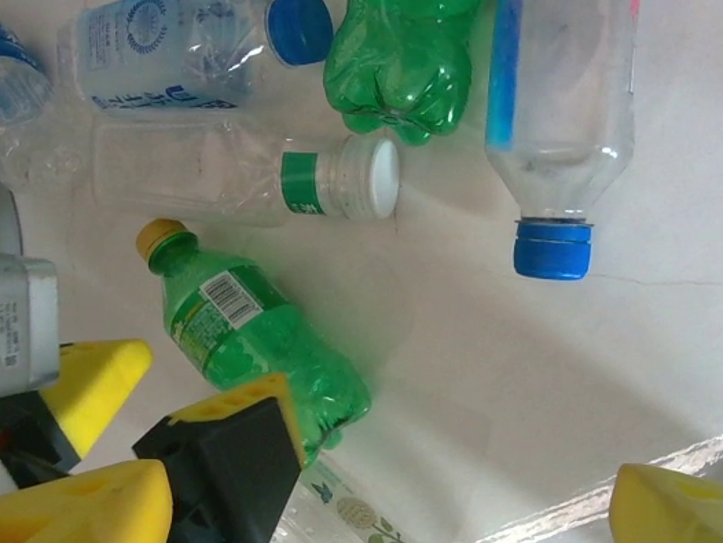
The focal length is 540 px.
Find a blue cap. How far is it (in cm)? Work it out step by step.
Location: (553, 248)
Edges: (514, 247), (590, 252)
Apparent size = √((590 − 514)² + (252 − 247)²) = 76 px
Actual size ≈ 2.9 cm
Distance = focal length × actual size ÷ apparent size = 540 × 2.9 ÷ 76 = 20.6 cm
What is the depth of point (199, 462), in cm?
17.5
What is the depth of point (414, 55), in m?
0.208
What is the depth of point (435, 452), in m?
0.286
